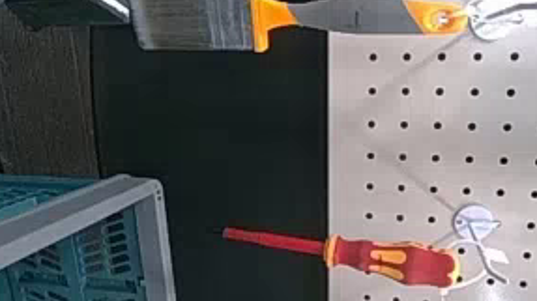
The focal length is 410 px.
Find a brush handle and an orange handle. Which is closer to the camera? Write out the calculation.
Brush handle: pixel (348, 14), depth ≈ 26.9 cm
Orange handle: pixel (414, 264), depth ≈ 29.6 cm
Depths: 26.9 < 29.6
Answer: brush handle
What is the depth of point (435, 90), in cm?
35.0
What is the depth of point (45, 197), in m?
0.28
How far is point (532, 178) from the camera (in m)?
0.35
